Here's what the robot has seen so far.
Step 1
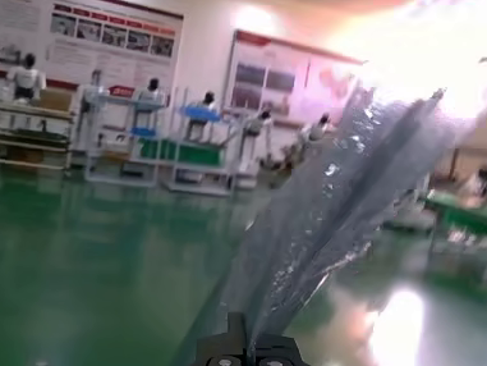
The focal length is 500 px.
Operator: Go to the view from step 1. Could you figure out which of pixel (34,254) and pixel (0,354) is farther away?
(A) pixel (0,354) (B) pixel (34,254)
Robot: B
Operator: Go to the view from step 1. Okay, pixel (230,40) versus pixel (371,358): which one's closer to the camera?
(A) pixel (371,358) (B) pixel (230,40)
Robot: A
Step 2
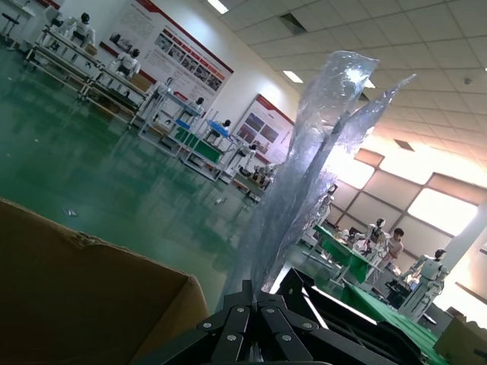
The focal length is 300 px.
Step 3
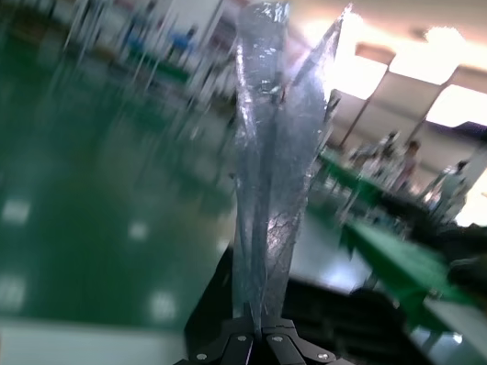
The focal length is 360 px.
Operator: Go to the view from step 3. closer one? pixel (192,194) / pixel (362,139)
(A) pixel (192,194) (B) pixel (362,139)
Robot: A
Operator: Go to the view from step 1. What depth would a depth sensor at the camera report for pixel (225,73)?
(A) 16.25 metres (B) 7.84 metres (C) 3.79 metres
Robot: B
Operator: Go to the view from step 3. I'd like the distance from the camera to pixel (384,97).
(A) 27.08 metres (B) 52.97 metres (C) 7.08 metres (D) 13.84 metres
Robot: C
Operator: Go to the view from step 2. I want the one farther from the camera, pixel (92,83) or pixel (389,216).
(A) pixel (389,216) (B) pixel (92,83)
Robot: A
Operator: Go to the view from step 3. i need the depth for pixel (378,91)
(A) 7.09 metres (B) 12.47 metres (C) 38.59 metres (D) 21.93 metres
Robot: A
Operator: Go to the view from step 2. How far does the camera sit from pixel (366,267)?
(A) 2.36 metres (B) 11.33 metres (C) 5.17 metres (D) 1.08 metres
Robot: C
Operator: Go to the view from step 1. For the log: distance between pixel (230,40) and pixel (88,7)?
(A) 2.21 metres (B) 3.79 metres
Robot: A
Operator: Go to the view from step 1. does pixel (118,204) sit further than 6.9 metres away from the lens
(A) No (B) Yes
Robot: A
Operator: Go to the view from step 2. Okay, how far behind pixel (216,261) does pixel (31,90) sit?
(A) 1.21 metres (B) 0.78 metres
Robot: A
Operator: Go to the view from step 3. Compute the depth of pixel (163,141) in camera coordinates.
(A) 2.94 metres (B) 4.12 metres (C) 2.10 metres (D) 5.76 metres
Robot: B
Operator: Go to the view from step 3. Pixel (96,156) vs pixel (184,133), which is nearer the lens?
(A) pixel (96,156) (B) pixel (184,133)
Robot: A
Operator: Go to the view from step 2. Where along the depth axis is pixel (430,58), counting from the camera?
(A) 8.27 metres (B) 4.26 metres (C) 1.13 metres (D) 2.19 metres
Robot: B
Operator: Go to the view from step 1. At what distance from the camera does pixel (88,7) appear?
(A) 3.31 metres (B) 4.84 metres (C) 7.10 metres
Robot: C
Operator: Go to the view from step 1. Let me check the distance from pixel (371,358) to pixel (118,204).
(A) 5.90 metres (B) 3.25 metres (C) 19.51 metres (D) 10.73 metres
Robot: B
